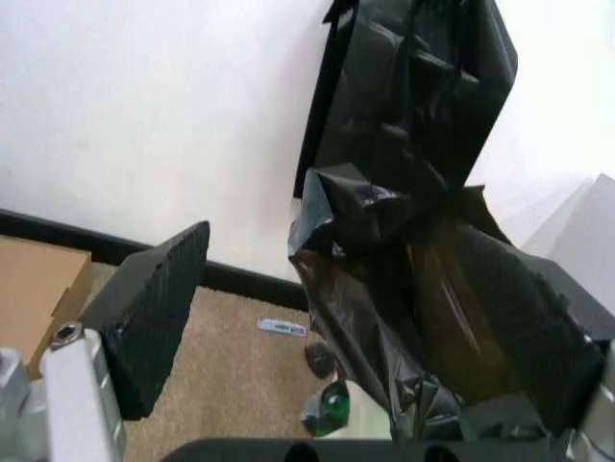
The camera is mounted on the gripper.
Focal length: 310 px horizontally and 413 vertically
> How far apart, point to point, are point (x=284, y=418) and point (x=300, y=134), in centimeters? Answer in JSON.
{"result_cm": 38.1}
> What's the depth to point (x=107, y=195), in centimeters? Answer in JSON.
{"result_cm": 57.9}
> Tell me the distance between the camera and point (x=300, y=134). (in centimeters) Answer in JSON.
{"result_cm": 57.9}
